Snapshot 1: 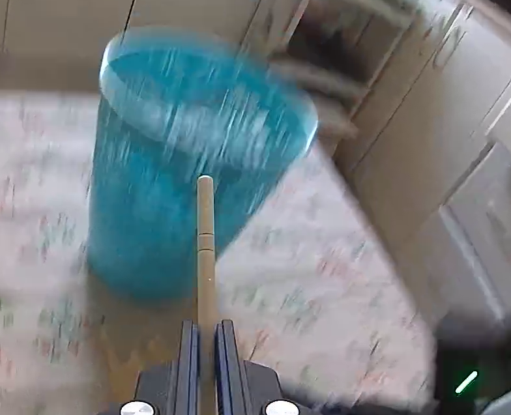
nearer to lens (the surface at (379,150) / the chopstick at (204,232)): The chopstick at (204,232).
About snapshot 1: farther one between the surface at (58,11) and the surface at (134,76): The surface at (58,11).
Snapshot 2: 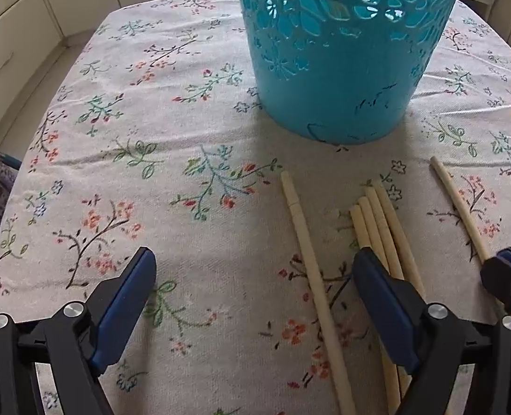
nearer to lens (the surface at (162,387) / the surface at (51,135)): The surface at (162,387).
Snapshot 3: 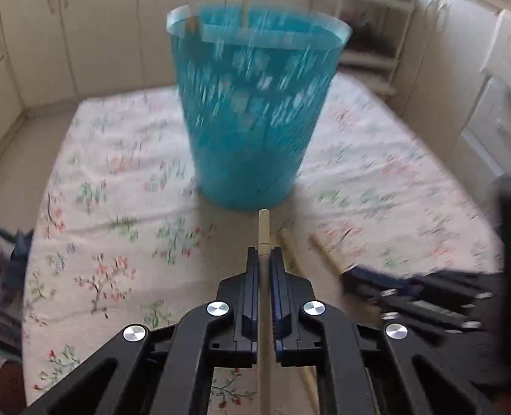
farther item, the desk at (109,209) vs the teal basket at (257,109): The desk.
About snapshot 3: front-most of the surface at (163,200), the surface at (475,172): The surface at (163,200).
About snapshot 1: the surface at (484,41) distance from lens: 85.4cm.
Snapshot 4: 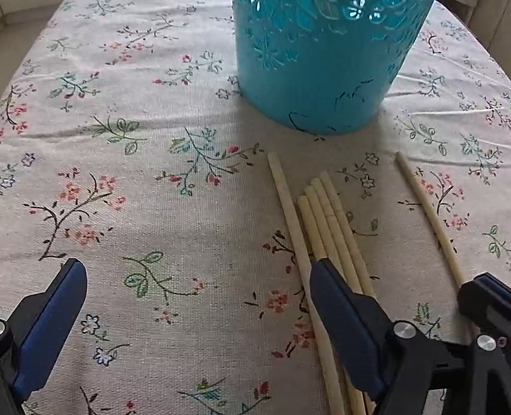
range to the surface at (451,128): 21.0cm.
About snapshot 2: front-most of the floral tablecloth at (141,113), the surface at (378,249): The surface at (378,249).
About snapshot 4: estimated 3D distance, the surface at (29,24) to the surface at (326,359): 152.3cm.
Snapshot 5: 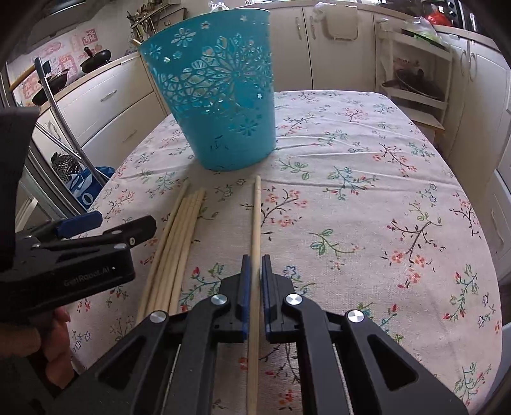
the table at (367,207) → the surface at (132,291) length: 20.8cm.
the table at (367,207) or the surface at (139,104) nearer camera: The table at (367,207).
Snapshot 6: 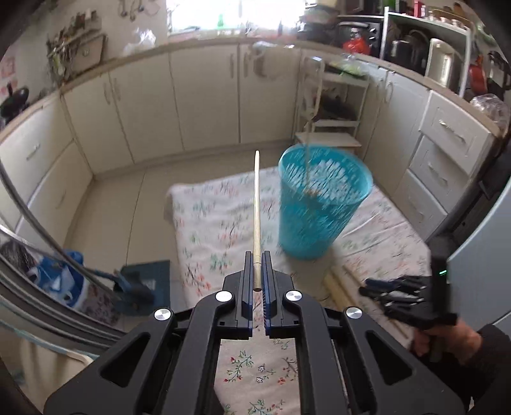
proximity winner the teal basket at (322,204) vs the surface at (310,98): The teal basket at (322,204).
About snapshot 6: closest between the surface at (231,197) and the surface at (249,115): The surface at (231,197).
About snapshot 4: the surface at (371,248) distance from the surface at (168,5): 26.8cm.
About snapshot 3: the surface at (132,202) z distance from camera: 24.1cm.
